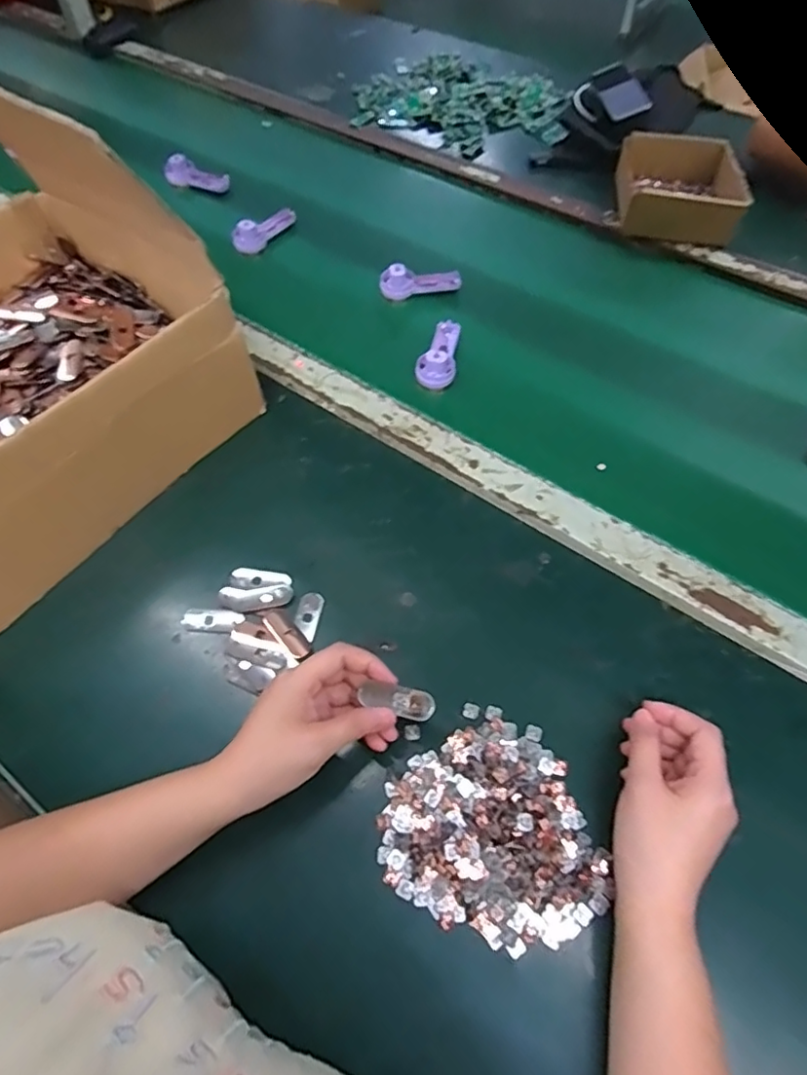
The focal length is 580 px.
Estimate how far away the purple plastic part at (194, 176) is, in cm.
81.9
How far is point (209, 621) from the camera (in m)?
0.472
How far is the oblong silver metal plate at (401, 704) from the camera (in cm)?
38.8
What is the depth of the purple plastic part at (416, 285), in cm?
68.8
